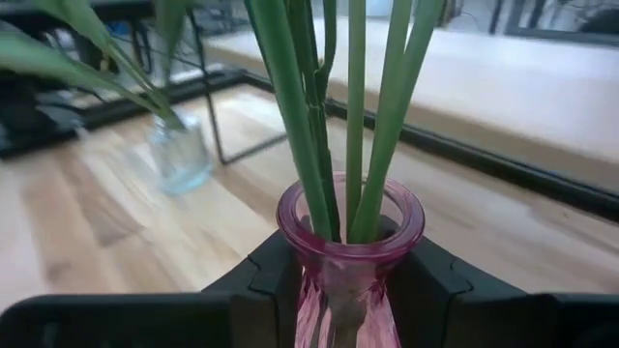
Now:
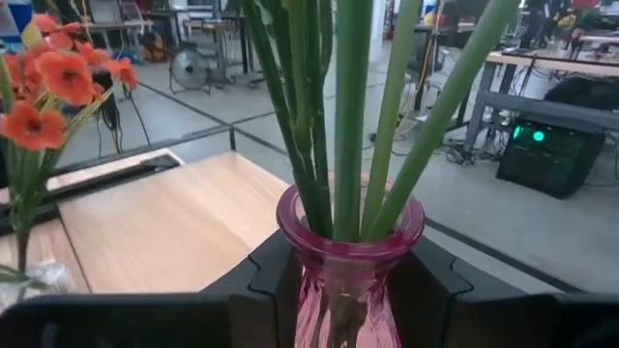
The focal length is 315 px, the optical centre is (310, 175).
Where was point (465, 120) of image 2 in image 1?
hidden
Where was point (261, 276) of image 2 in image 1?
on the gripper
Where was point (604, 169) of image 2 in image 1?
out of view
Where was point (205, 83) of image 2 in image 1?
hidden
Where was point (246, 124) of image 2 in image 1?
hidden
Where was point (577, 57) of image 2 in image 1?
out of view
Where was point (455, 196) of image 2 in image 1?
hidden
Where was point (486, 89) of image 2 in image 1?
[513, 25]
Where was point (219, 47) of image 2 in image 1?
[227, 4]
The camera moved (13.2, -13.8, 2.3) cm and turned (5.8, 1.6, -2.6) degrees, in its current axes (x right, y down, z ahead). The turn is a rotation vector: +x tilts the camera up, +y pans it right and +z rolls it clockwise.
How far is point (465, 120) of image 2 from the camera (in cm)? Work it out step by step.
Same point in image 1: hidden, so can't triangulate
Estimated depth ≈ 315.7 cm
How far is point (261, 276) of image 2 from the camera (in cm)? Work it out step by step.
Same point in image 1: it moves with the camera, so can't triangulate
Estimated depth ≈ 6.5 cm
